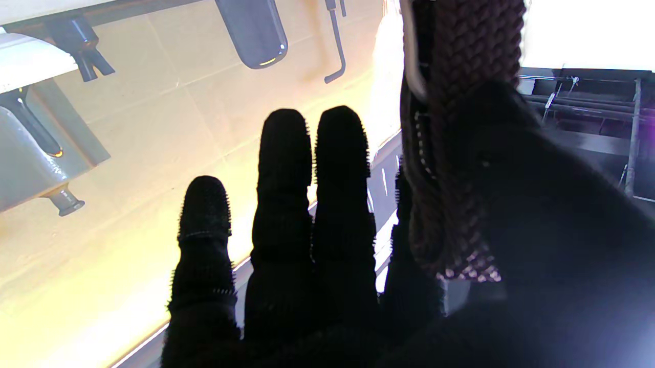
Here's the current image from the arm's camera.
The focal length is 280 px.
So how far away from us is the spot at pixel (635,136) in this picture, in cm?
roughly 306.4 centimeters
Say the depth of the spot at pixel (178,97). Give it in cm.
roughly 33.3 centimeters
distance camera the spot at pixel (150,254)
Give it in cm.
roughly 34.6 centimeters
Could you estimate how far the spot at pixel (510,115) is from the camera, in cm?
roughly 6.9 centimeters
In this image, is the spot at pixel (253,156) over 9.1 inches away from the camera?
yes
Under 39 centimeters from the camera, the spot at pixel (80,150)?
yes
